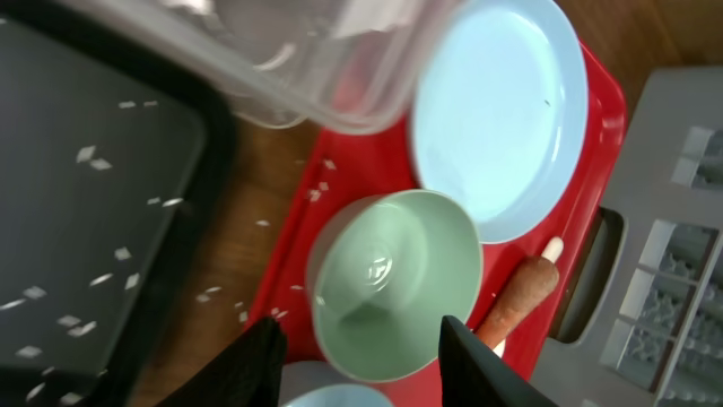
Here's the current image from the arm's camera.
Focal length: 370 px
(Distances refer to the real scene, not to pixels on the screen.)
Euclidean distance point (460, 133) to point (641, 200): 23cm
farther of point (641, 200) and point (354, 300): Point (641, 200)
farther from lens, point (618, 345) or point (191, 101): Point (618, 345)
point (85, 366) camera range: 18cm
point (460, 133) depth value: 27cm
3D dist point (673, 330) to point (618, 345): 5cm
